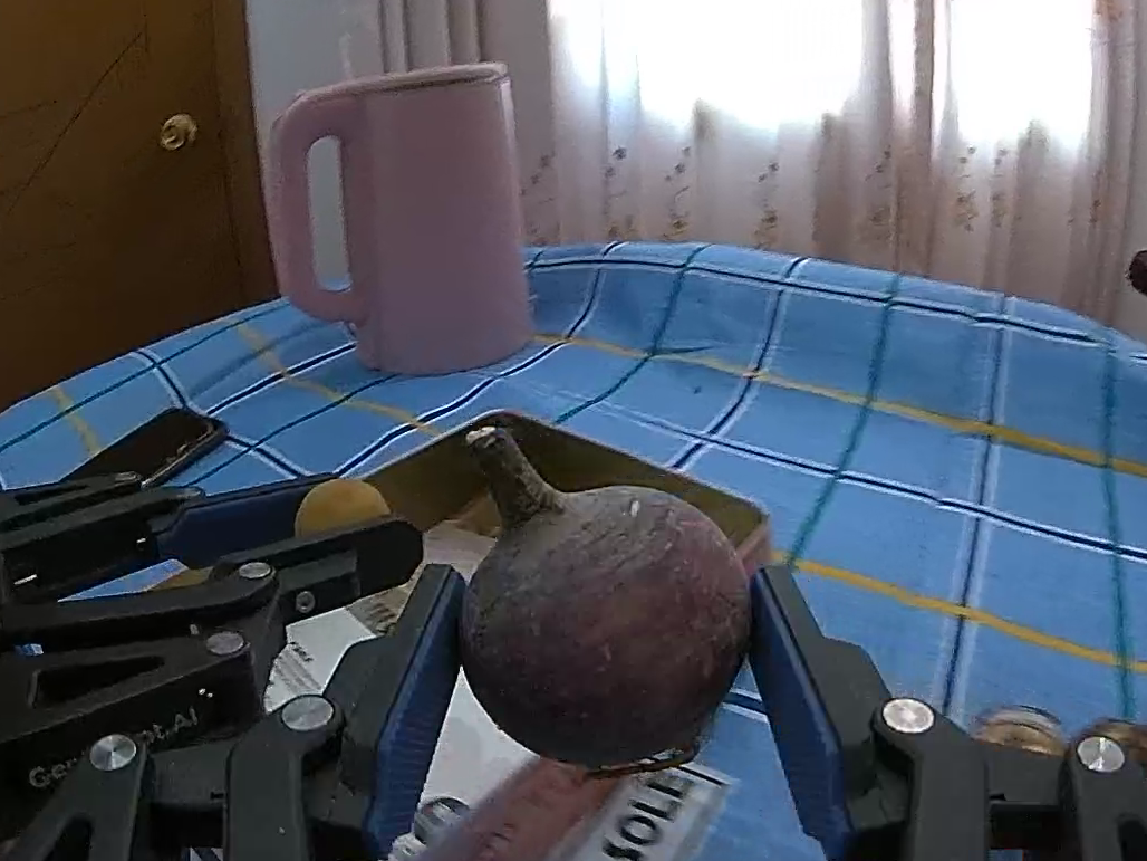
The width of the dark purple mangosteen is 4.3 cm.
